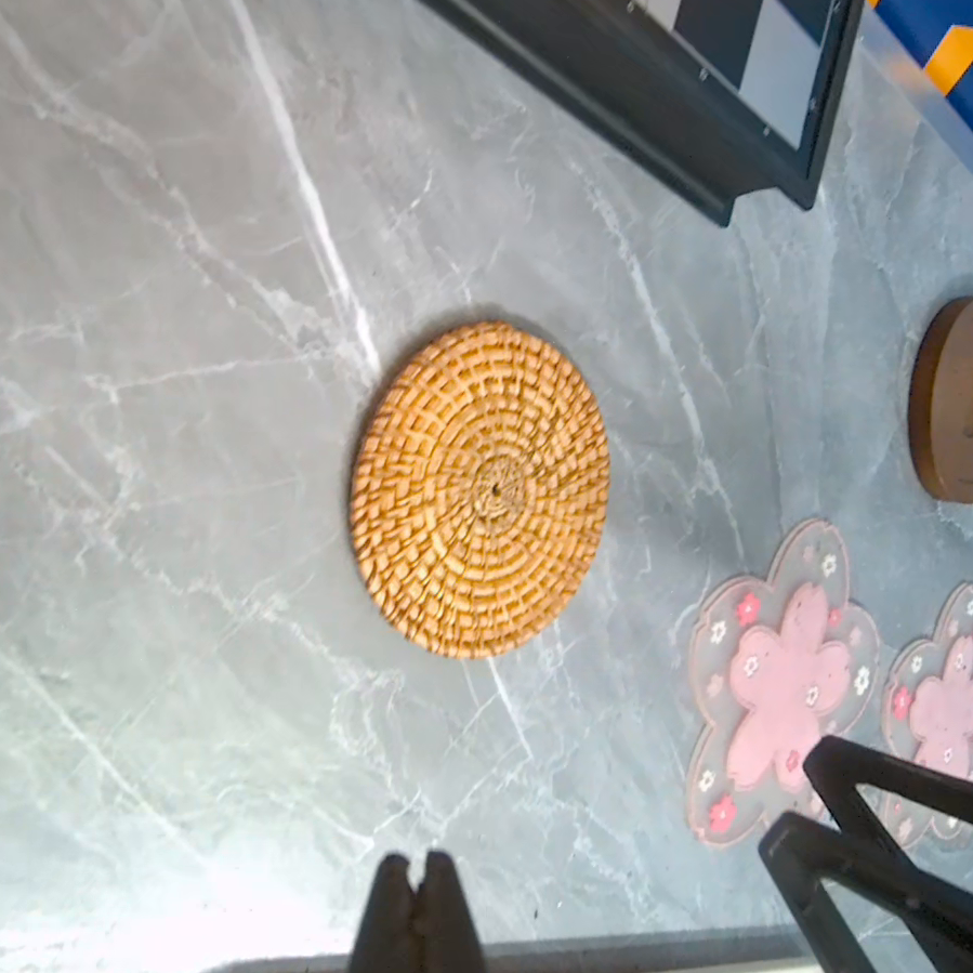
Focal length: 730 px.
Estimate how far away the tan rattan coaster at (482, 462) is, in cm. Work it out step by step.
Real size ≈ 10.5 cm
Edges: (412, 639), (548, 345)
Size in the image = √((548 - 412)² + (639 - 345)²) = 324 px
Distance = focal length × real size / size in the image = 730 × 10.5 / 324 = 23.7 cm
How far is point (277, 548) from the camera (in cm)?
21.9
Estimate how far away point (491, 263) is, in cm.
24.8
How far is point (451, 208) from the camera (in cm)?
23.7
